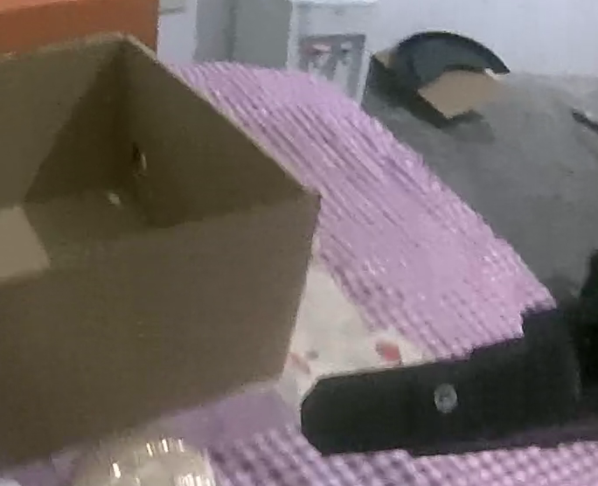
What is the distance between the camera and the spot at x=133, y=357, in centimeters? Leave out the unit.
26.8

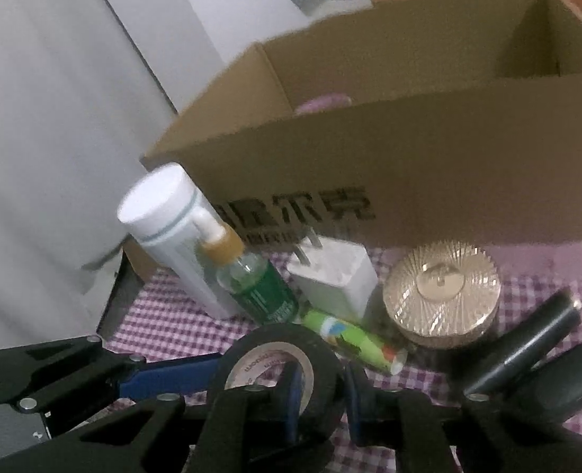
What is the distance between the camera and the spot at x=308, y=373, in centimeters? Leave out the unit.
14.3

